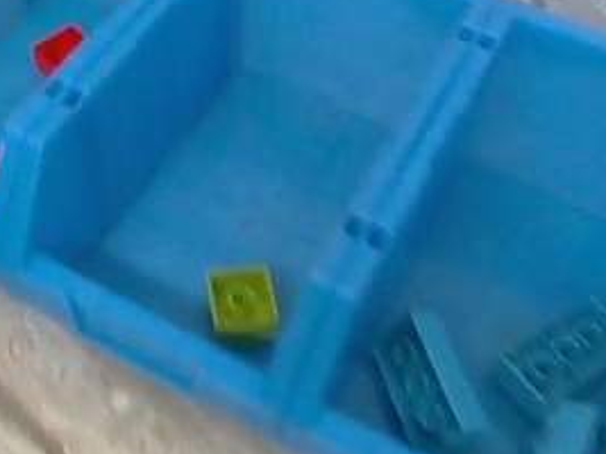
Question: What distance separates point (219, 280) from the camera?
Answer: About 17.9 inches.

Question: From where this photo was taken, how far away is point (457, 330)?
Answer: About 18.8 inches.

Question: Given point (23, 62) and the small lime brick at (241, 300), return the one farther from the camera.
Answer: Point (23, 62).

Question: What's the depth of point (582, 203) in this frame?
Answer: About 20.7 inches.

Question: Of the two, point (239, 230) and point (96, 1), which one is farther back?
Answer: Point (96, 1).

Question: What's the camera's distance to point (119, 273)?
Answer: About 18.7 inches.

